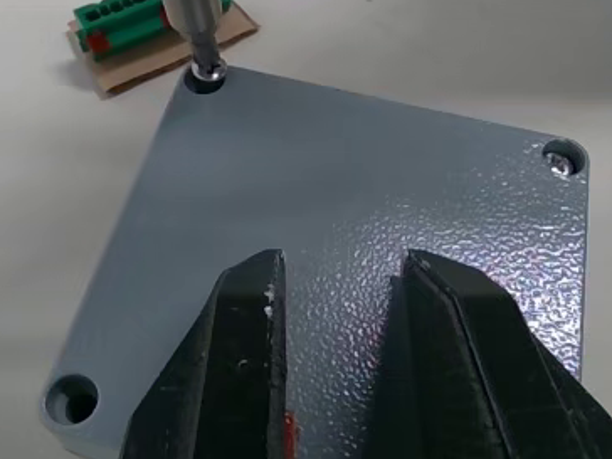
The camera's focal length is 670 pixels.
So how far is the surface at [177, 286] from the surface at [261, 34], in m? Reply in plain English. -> The real-world distance between the surface at [177, 286] and the surface at [261, 34] is approximately 0.141 meters.
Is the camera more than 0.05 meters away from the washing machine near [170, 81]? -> I can't spot any washing machine.
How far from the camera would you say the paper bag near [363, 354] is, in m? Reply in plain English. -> I can't see the paper bag here.
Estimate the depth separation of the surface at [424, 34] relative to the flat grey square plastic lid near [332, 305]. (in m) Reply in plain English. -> Measured from the camera, the surface at [424, 34] sits behind the flat grey square plastic lid near [332, 305] by 0.124 meters.
